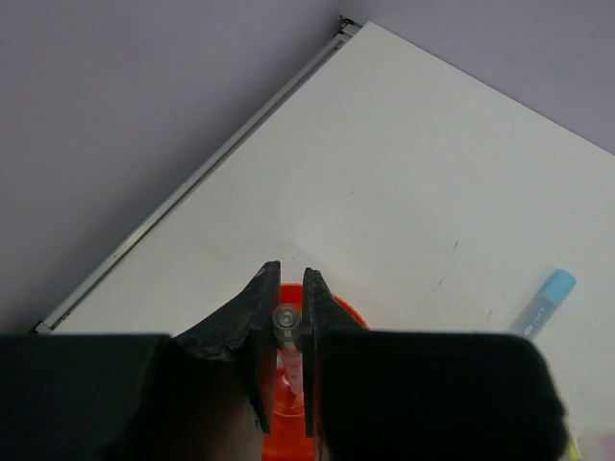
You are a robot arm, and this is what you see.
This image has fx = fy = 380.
Operator: Give the depth of the blue cap relative to the camera. Give it in inches. Just the number.
Robot: 16.8
Operator: Tell me the width of the blue cap in the real world. Give it in inches. Just the number.
Robot: 1.0
